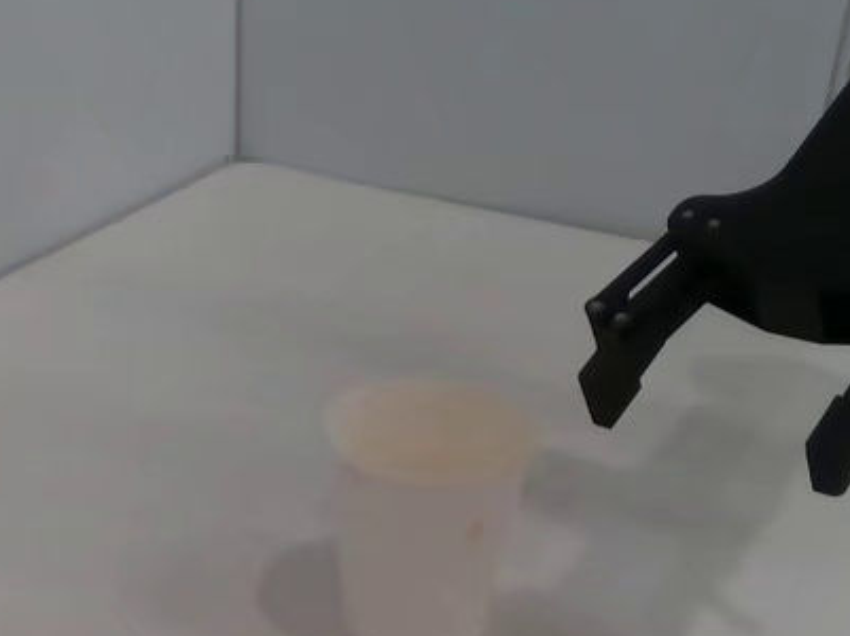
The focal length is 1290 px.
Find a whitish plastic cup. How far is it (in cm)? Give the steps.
Pixel: (437, 454)
Edges: (333, 522), (511, 522)
Size in pixels = 511 − 333 = 178 px
Actual size ≈ 5.9 cm
Depth = focal length × actual size ÷ size in pixels = 1290 × 5.9 ÷ 178 = 42.8 cm
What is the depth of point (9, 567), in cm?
46.5
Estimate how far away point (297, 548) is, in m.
0.496
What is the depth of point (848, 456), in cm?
32.5
